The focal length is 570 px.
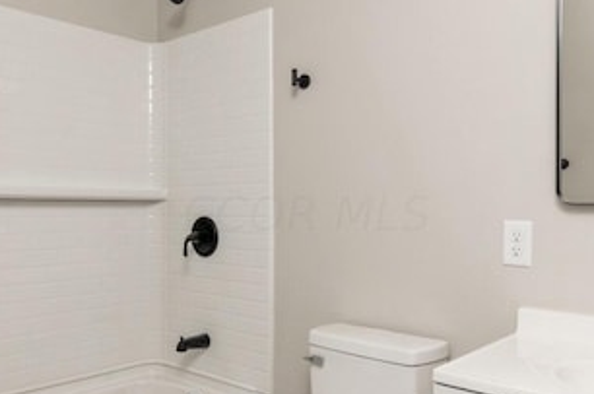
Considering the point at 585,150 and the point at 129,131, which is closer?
the point at 585,150

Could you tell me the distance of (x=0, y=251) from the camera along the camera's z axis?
7.06 feet

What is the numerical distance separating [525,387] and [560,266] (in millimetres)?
498

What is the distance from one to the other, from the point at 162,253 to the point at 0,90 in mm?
951

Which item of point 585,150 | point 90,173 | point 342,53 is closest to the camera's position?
point 585,150

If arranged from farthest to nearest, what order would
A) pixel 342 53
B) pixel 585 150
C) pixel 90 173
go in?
pixel 90 173, pixel 342 53, pixel 585 150

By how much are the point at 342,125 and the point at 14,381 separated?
1576 millimetres

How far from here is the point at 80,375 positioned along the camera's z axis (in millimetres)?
2355

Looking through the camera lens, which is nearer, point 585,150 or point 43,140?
point 585,150

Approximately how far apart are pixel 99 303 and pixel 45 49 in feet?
3.51

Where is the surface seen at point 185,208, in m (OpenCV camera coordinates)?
(-0.50, 0.05, 2.53)

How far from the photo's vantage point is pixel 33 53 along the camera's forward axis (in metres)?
2.26

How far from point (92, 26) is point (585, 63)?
6.44ft

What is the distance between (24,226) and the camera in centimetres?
222

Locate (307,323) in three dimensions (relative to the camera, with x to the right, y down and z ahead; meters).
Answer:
(0.04, 0.46, 2.05)

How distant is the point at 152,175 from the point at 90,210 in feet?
1.11

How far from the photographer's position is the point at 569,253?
1.46m

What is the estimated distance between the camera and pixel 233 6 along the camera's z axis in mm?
2344

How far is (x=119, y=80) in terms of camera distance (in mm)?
2530

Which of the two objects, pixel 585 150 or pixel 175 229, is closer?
pixel 585 150

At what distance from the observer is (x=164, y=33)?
267 centimetres

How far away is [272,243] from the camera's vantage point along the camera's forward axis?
218cm

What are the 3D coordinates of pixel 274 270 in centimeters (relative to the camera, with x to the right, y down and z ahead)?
(-9, 29, 217)
